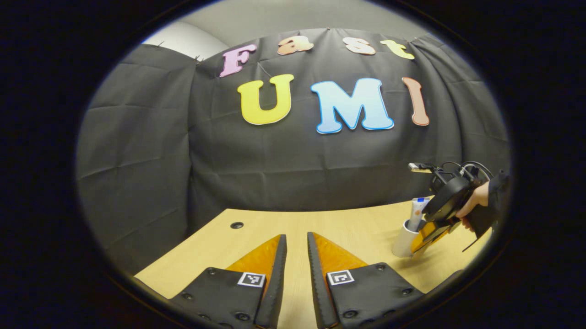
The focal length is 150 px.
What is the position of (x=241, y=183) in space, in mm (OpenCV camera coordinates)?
(-298, 90, 810)

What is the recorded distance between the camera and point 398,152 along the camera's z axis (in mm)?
648

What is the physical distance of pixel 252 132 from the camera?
77.5 centimetres

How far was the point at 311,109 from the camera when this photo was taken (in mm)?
713

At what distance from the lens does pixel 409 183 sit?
2.127 feet

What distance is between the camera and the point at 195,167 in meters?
0.865

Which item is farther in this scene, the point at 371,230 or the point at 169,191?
the point at 169,191

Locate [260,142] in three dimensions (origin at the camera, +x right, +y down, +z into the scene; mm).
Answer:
(-180, -167, 772)

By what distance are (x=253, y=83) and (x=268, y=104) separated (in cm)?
22.5

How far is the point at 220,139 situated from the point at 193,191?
1.602 feet

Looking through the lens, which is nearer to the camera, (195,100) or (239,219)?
(239,219)

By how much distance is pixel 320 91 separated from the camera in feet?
2.266

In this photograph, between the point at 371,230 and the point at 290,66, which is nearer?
the point at 371,230

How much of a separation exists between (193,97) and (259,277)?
1319mm

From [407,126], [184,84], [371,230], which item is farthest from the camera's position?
[184,84]

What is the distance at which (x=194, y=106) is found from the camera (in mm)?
835

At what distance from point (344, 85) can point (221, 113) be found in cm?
77.3

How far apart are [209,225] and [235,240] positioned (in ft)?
0.690

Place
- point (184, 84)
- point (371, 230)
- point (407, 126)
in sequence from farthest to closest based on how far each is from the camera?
point (184, 84), point (407, 126), point (371, 230)

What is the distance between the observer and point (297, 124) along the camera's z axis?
2.403ft

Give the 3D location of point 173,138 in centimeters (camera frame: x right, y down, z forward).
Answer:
(-85.2, -24.8, 76.3)

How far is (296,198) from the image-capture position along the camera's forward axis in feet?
2.507

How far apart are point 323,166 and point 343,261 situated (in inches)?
26.28
